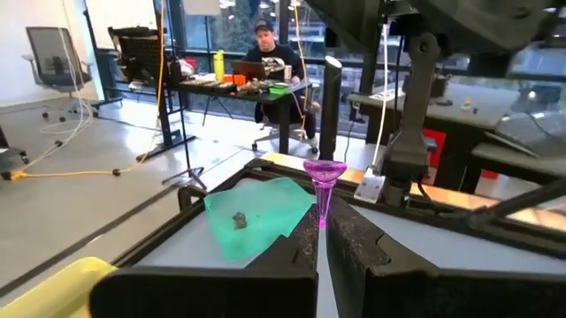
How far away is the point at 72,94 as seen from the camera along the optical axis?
14.200 ft

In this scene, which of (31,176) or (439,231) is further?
(31,176)

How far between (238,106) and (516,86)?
3.19 metres

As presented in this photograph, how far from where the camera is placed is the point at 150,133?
3507mm

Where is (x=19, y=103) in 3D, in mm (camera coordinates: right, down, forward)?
(-3708, -811, 3953)

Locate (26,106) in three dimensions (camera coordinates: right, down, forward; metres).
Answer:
(-3.684, -0.790, 4.032)

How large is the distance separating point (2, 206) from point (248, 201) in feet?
8.07

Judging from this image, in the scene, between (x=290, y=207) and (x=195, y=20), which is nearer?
(x=290, y=207)

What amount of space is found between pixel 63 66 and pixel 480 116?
467.9 cm

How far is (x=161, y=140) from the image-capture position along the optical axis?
3259 mm

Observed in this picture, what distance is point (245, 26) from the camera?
3466 mm

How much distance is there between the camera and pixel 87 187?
232.1cm

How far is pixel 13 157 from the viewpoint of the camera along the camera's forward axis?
8.850 ft

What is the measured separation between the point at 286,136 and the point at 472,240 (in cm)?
197.9

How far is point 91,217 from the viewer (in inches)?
76.68

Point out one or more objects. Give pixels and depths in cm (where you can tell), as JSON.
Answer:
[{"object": "green tray", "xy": [256, 212], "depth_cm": 59.9}, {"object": "tiny purple goblet", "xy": [323, 177]}]

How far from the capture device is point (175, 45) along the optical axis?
12.153 ft

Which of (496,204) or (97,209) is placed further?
(97,209)
